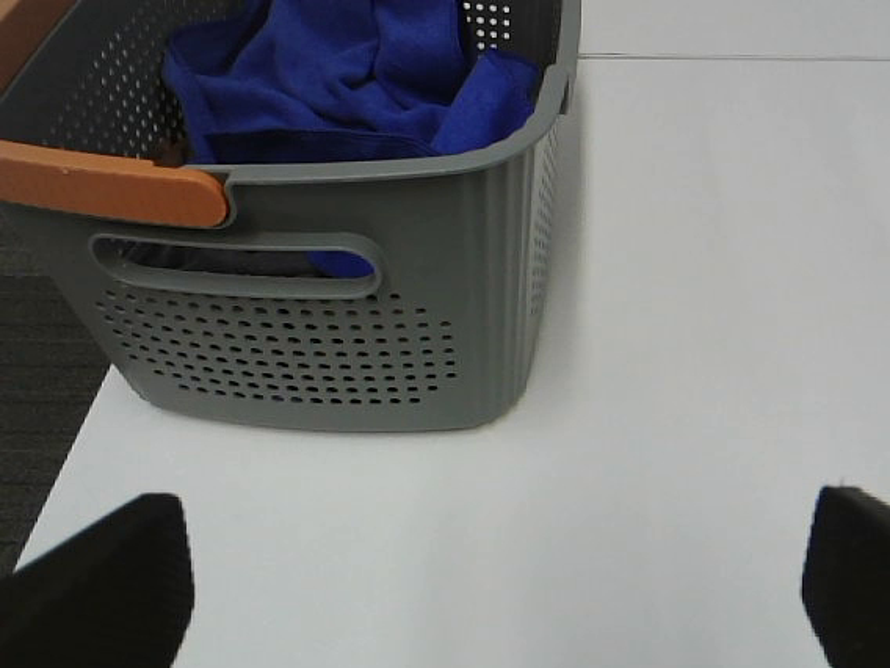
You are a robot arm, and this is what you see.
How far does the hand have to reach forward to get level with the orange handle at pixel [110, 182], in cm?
18.5 centimetres.

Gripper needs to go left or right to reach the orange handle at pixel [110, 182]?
Left.

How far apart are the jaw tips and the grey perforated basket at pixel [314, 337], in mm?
254 millimetres.

